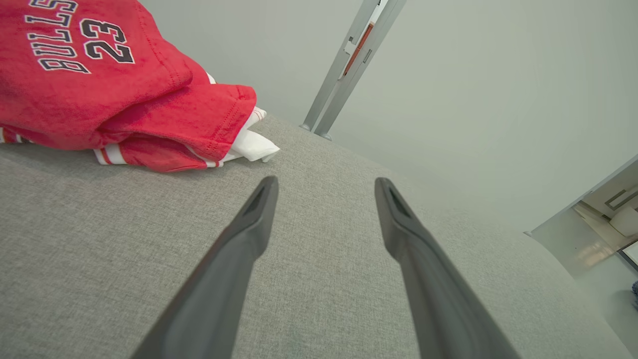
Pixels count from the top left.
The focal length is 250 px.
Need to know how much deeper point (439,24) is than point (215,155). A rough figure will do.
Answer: approx. 339 millimetres
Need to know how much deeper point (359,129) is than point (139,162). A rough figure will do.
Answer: approx. 527 millimetres
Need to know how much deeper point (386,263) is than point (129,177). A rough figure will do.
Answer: approx. 58 millimetres
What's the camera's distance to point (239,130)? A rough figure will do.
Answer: approx. 233 millimetres
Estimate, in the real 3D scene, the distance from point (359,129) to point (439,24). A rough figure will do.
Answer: approx. 322 millimetres
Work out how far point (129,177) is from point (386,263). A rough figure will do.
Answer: approx. 255 millimetres
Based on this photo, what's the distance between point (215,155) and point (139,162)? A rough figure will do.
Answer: approx. 60 millimetres
